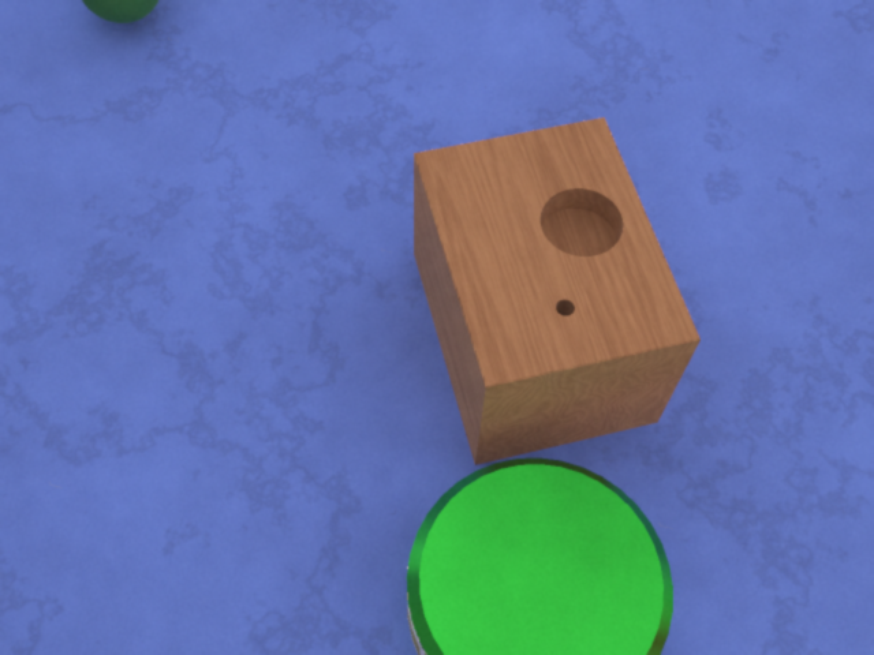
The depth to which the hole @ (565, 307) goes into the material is 0.9 centimeters.
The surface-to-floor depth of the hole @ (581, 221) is 1.2 centimeters.
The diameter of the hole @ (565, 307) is 0.6 centimeters.
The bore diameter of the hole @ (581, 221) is 2.9 centimeters.
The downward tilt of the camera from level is 61°.
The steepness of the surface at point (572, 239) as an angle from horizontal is 0°.
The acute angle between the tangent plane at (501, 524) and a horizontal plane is 0°.
